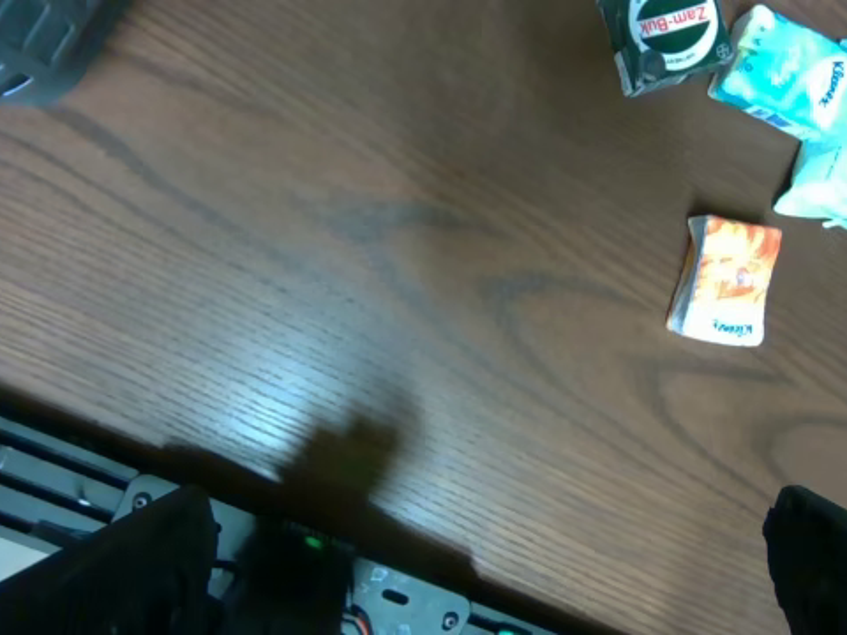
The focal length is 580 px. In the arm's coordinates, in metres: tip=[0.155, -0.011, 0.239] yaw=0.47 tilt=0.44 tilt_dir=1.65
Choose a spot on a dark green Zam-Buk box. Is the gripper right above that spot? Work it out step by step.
Dark green Zam-Buk box: pixel (667, 32)
Spot straight below the gripper: (411, 352)
Gap right in the image ~ 0.144 m
Gap up in the image ~ 0.186 m
Image right, in the arm's axes = (cos(yaw), sin(yaw)) = (cos(0.47), sin(0.47)) = (0.892, 0.453)
Image up, in the arm's axes = (-sin(yaw), cos(yaw)) = (-0.453, 0.892)
Move = gap right * image right + gap up * image up = 0.144 * (0.892, 0.453) + 0.186 * (-0.453, 0.892) = (0.044, 0.231) m
New position = tip + move = (0.155, -0.011) + (0.044, 0.231) = (0.199, 0.220) m
Length of the move = sqrt(0.044**2 + 0.231**2) = 0.235 m
Lined up (within 0.02 m)? 0.235 >= 0.02, so no
